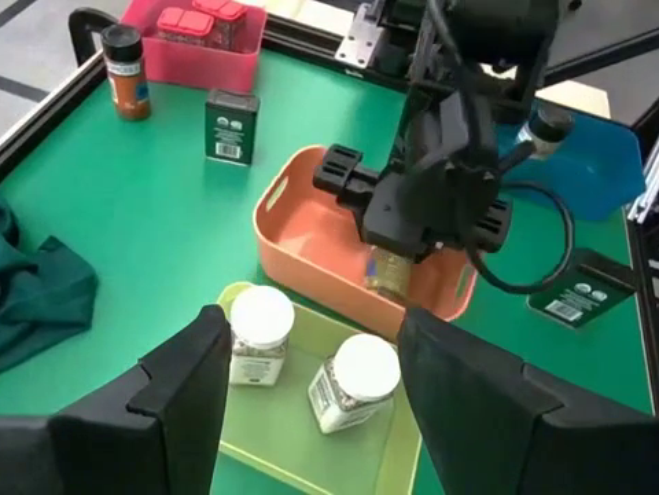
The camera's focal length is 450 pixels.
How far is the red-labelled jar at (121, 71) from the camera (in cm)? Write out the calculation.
True size ≈ 4.0 cm
Endpoints: (108, 74), (142, 69)
Size in the image = √((142 - 108)² + (74 - 69)²) = 34 px
Depth = focal length · true size / size in the image = 450 · 4.0 / 34 = 52.9 cm
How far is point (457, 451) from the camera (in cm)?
7.7
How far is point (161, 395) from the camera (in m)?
0.064
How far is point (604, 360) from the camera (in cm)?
46.0
